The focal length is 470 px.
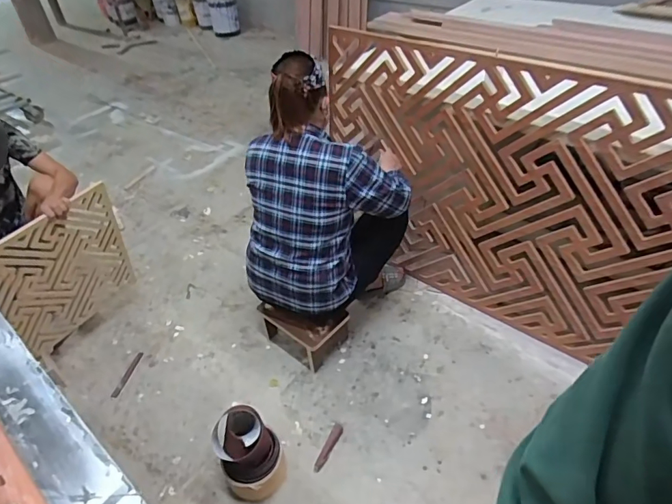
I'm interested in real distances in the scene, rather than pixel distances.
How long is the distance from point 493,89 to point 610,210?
1.546 feet

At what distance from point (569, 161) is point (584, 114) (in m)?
0.139

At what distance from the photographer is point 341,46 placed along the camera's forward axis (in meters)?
1.654

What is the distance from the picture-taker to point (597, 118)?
1219mm

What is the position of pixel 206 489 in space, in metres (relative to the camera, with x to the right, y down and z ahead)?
(-0.379, 0.694, 1.355)

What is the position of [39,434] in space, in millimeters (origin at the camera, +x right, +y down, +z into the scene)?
(-440, 270, 681)

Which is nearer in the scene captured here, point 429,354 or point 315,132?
point 315,132

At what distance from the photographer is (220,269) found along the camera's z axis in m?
2.067

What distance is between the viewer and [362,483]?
4.410 ft

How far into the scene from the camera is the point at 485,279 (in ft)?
5.675

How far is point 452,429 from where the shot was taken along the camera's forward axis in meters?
1.444

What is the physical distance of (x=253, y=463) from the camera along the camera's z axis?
1307mm

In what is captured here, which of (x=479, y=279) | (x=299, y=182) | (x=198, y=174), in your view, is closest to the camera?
(x=299, y=182)

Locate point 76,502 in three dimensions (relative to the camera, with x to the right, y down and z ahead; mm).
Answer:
(-340, 329, 604)

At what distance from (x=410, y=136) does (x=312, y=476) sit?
3.767 ft

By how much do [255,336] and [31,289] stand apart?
75.3 cm

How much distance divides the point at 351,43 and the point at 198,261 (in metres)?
1.133

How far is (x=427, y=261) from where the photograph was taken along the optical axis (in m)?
1.897

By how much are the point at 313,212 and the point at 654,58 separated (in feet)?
3.960

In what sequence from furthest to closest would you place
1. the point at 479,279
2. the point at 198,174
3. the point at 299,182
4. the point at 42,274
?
the point at 198,174, the point at 479,279, the point at 42,274, the point at 299,182

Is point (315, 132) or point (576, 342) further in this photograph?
point (576, 342)

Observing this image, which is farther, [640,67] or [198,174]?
[198,174]

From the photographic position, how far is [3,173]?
1.628 m
